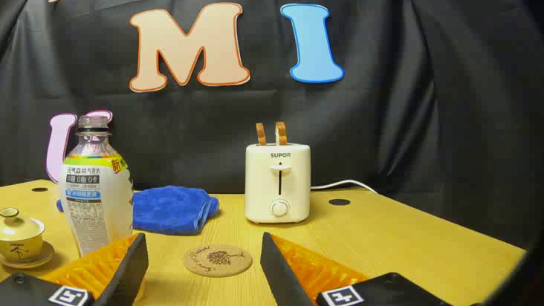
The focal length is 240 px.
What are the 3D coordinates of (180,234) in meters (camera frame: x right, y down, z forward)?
(-0.154, 0.169, 0.380)

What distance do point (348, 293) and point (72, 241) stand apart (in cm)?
39.9

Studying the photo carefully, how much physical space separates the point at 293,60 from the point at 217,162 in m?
0.417

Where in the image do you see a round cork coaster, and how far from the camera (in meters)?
[218,260], 0.297 meters

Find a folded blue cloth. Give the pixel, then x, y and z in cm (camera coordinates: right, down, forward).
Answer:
(172,209), at (-19.5, 13.4, 44.2)

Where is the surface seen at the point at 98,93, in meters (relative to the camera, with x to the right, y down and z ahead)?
(-0.570, -0.222, 0.614)

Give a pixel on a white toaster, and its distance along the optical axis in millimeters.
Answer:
(278, 183), 438 millimeters

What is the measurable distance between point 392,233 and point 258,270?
0.832ft

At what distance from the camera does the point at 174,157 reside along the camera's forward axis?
0.674 metres

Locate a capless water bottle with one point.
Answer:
(95, 196)

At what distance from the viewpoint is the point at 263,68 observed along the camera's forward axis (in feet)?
2.185

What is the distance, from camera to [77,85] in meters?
0.599

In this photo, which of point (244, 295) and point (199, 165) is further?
point (199, 165)

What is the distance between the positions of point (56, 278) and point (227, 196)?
616 millimetres

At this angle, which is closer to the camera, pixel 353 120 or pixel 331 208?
pixel 331 208

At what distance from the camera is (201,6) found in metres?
0.624

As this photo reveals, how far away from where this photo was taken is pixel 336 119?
687mm

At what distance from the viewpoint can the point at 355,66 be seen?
0.673 meters

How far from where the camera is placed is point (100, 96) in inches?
24.24

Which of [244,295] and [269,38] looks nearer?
[244,295]

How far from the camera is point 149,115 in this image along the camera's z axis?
646 mm

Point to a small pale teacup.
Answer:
(15, 232)
